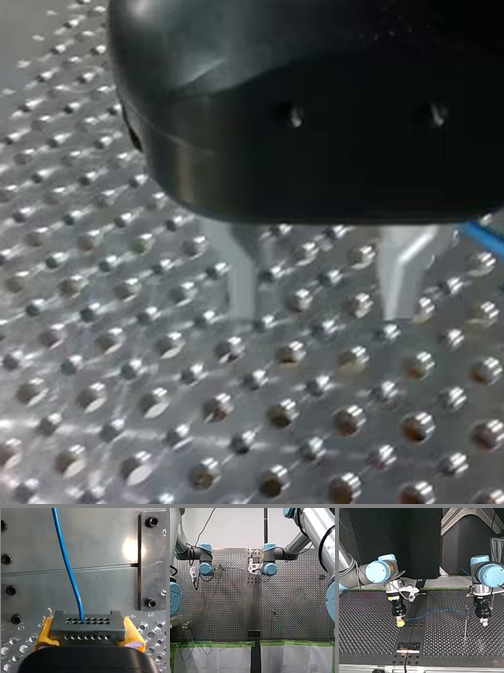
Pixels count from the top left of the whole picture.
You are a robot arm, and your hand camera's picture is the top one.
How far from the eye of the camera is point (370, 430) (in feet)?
0.611

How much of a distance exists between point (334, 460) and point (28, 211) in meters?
0.151

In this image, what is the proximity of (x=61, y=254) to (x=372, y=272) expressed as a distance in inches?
4.44

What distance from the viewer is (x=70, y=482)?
0.187 metres

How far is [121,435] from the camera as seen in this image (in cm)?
19.4

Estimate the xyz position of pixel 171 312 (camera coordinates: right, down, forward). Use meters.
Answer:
(-0.027, 0.021, 0.218)

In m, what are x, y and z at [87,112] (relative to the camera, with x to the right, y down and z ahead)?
(-0.071, -0.060, 0.283)

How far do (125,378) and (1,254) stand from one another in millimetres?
75

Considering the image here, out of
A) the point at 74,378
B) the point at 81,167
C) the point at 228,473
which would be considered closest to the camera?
the point at 228,473

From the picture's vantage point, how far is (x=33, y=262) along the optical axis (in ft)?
0.777

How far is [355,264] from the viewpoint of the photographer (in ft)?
0.727

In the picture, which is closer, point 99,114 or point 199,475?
point 199,475

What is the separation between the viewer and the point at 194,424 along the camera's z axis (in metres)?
0.193

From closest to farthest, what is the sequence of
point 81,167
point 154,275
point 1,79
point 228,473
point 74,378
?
point 228,473 < point 74,378 < point 154,275 < point 81,167 < point 1,79

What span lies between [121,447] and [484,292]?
126 mm

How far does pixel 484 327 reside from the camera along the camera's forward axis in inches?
7.95

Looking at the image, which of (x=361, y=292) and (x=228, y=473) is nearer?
(x=228, y=473)

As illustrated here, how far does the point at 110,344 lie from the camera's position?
0.699 feet

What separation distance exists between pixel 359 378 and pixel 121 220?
0.109m

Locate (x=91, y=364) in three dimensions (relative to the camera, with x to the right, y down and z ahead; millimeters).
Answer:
(-52, 36, 209)

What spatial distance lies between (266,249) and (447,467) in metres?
0.095

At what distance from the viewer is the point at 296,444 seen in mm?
186

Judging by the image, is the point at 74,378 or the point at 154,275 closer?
the point at 74,378
